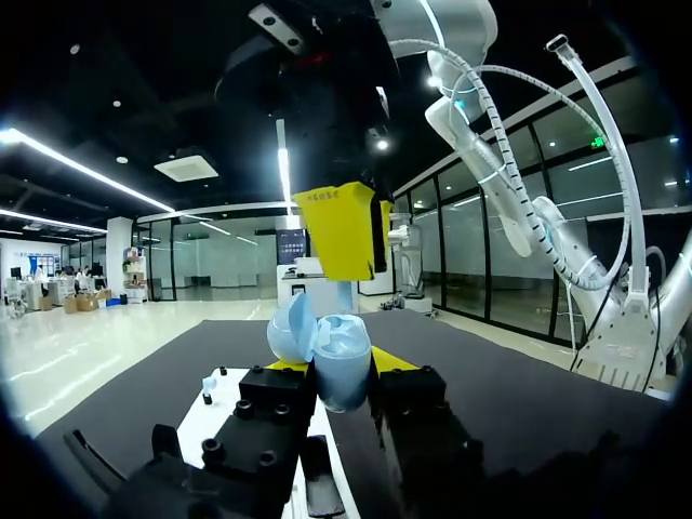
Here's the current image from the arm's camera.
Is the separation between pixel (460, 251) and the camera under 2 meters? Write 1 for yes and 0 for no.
0
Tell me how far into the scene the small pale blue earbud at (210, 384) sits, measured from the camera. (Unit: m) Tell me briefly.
About 0.2 meters from the camera.
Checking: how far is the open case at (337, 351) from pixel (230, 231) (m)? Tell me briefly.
My estimate is 5.2 meters.
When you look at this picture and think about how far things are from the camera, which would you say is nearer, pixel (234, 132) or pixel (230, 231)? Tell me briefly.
pixel (234, 132)
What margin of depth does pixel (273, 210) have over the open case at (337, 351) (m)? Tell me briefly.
I'd say 4.4 meters.
